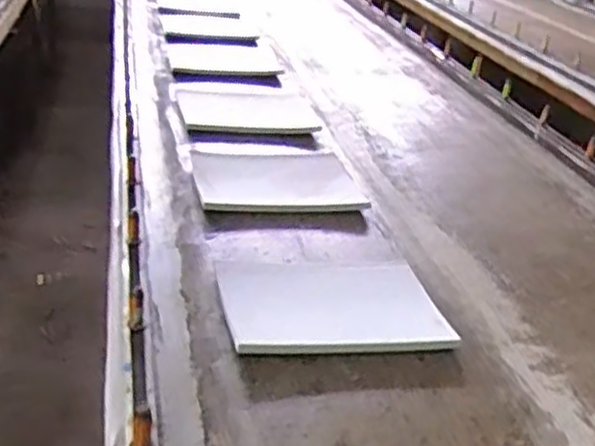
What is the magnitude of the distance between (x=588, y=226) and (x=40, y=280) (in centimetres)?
178.6

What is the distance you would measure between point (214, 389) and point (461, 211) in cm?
61.6

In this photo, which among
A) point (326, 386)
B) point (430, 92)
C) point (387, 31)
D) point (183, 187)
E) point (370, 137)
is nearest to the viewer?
point (326, 386)

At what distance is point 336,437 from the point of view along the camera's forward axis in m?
0.729

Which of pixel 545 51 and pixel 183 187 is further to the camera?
pixel 545 51

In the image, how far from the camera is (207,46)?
2078 millimetres

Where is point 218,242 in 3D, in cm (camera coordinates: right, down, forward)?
(-11.3, 2.8, 107.3)

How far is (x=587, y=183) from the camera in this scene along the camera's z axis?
4.839 ft

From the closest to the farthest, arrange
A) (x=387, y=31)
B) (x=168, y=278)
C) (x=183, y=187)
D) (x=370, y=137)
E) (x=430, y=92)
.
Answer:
(x=168, y=278) → (x=183, y=187) → (x=370, y=137) → (x=430, y=92) → (x=387, y=31)

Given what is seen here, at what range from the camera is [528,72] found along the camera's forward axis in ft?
8.163

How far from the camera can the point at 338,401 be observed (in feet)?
2.573

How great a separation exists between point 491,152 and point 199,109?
2.192ft

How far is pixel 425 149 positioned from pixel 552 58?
1014mm

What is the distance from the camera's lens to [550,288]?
1.032 m

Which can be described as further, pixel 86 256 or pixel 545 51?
pixel 86 256

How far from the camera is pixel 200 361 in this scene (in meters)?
0.825

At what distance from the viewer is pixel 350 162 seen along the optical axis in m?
1.362

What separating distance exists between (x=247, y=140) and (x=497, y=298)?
604 millimetres

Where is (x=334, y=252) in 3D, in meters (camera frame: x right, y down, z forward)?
(0.054, 0.043, 1.091)

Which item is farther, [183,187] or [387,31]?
[387,31]

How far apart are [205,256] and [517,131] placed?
103.0 centimetres

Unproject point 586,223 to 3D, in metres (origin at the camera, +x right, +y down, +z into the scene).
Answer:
(0.481, 0.001, 1.254)

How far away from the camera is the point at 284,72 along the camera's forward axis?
1839 millimetres
